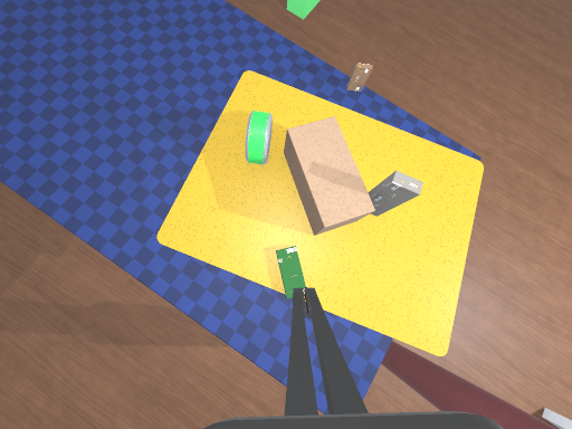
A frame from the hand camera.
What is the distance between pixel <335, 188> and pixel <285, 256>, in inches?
5.4 inches.

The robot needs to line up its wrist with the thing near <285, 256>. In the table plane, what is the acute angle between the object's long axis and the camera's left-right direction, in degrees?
76°.

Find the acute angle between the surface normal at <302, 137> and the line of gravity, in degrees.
0°.

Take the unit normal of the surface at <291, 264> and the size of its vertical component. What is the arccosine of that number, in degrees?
0°.

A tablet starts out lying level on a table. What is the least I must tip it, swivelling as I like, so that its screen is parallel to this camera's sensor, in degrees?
14°.

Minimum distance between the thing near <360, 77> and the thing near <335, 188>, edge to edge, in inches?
5.2 inches.

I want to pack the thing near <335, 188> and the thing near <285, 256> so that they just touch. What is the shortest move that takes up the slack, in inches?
1.5 inches.

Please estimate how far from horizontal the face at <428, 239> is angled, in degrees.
0°.

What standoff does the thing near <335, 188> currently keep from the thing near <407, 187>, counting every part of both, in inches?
0.4 inches.

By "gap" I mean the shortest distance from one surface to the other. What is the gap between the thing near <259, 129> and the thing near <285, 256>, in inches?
5.7 inches.

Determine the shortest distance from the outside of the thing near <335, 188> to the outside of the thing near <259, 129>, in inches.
1.0 inches.

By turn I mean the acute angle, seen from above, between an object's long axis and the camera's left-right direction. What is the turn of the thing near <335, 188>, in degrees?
71°.

